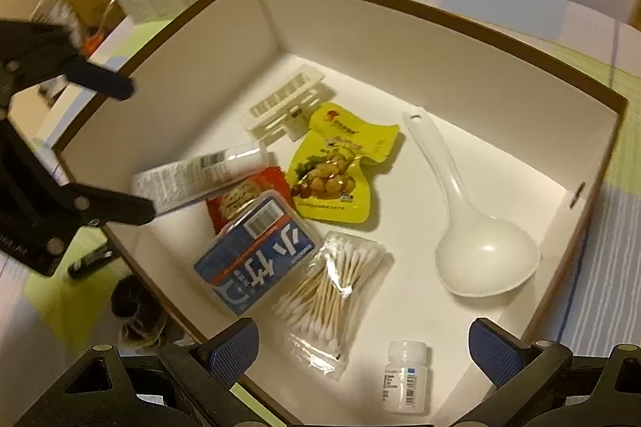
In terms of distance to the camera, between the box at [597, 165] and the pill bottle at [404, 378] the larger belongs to the pill bottle.
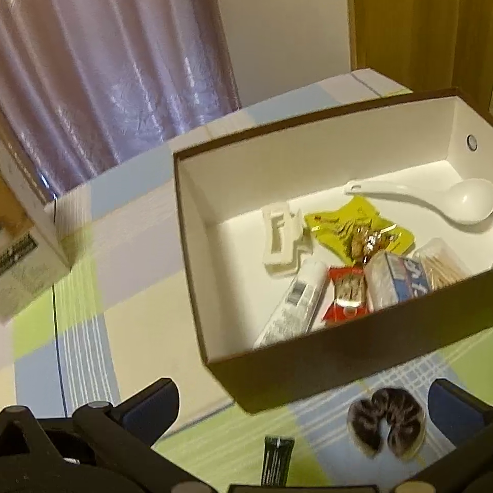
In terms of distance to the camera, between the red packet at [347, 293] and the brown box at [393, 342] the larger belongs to the red packet.
